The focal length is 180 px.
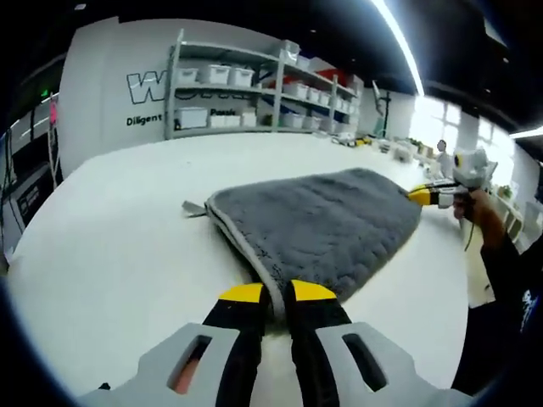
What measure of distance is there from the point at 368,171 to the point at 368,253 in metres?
0.237

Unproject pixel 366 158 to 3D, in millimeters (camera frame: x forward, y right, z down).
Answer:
(736, 425, -201)

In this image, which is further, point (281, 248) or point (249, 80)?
point (249, 80)

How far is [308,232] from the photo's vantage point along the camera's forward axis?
16.6cm

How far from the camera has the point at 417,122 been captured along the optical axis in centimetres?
377.2

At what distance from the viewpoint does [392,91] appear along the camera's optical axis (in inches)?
160.71

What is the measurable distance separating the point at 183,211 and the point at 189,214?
13 mm

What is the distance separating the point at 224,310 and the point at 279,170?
36.3 centimetres

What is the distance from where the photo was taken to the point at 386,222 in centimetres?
18.5

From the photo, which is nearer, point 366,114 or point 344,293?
point 344,293

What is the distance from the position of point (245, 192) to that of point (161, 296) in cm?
15.5

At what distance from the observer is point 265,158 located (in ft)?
1.704

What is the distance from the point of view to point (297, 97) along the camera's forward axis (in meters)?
2.625

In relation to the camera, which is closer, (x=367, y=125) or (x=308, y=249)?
(x=308, y=249)

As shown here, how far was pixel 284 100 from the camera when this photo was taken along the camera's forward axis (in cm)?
319.7

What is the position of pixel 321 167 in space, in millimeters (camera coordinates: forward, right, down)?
(481, 129, -98)

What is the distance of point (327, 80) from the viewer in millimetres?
2851
